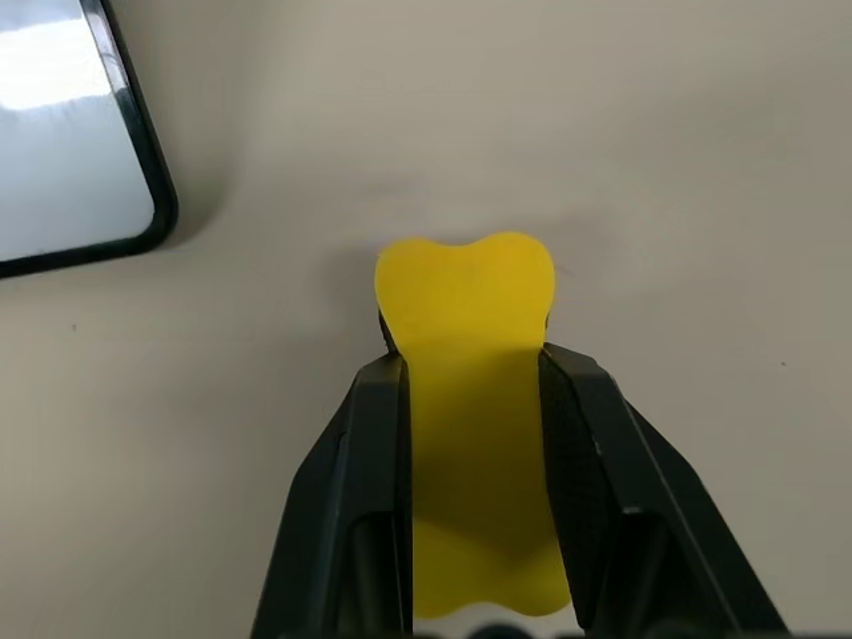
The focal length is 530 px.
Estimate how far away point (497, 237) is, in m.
0.098
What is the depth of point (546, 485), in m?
0.086
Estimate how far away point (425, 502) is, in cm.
8.8
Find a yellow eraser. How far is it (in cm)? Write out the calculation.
Location: (469, 333)
Edge pixels: (463, 245), (483, 602)
Apparent size = √((483 - 463)² + (602 - 245)²) = 358 px
Actual size ≈ 6.1 cm
Distance = focal length × actual size / apparent size = 530 × 6.1 / 358 = 9.0 cm
